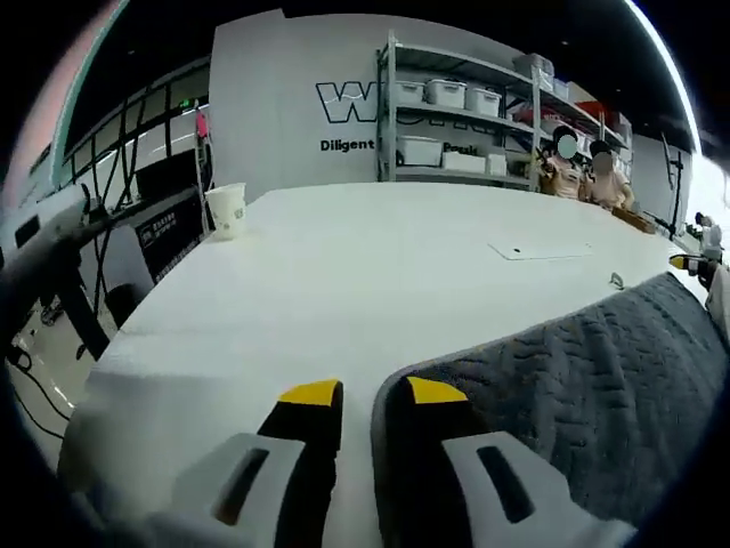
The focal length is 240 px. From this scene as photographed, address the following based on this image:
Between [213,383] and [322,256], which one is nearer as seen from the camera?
[213,383]

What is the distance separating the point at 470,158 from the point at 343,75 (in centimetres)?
151.3

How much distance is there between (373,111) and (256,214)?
7.086 ft

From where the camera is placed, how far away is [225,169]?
1.923 metres

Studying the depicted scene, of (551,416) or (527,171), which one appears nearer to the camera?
(551,416)

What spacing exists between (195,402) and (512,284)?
0.286m

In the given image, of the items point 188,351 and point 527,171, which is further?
point 527,171

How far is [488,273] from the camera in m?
0.238

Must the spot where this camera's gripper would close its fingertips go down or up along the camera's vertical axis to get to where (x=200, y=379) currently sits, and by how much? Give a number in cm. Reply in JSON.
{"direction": "down", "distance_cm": 2.0}

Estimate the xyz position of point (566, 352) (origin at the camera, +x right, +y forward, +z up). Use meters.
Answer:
(0.145, 0.127, -0.058)

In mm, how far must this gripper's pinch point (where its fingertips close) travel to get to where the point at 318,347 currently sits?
44

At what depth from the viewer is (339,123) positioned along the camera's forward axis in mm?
2049

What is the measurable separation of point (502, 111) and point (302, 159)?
2396 millimetres

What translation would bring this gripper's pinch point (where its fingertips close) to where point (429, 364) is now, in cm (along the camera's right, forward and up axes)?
(3.8, 1.0, -0.4)

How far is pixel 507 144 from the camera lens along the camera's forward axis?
7.476 ft

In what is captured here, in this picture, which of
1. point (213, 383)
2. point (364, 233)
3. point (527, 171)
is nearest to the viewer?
point (213, 383)

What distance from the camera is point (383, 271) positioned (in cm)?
24.6

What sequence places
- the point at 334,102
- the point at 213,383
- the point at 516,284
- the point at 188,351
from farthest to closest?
the point at 334,102, the point at 516,284, the point at 188,351, the point at 213,383

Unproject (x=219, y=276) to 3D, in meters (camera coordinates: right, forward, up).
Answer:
(-0.173, 0.241, -0.004)

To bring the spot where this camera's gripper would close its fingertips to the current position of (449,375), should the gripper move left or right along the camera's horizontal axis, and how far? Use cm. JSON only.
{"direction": "right", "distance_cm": 4.9}

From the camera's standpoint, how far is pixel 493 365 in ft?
0.423

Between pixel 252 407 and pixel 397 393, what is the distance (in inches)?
3.22

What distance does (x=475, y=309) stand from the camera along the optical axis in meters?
0.185

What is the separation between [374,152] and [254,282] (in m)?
2.358

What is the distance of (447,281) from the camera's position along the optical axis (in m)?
0.226

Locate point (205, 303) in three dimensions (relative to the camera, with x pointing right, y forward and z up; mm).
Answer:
(-160, 196, -29)

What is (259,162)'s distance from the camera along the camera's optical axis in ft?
6.663
